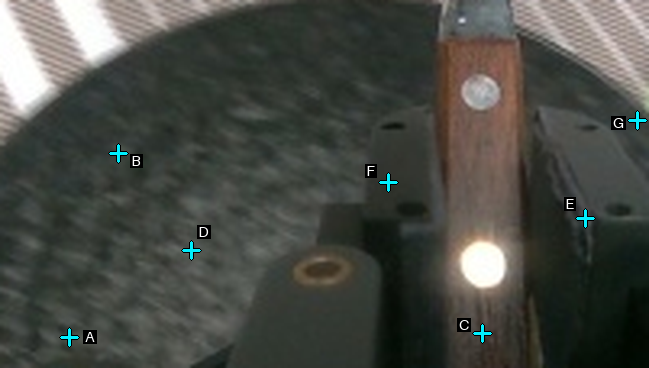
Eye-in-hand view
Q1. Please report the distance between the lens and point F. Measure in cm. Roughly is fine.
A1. 9 cm.

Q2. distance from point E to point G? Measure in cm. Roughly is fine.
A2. 11 cm.

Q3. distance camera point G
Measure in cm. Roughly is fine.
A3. 18 cm.

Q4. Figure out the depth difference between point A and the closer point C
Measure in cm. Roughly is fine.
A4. 8 cm.

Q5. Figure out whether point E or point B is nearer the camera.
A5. Point E.

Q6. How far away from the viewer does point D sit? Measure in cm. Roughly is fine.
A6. 18 cm.

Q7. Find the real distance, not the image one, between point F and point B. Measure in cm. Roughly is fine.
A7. 11 cm.

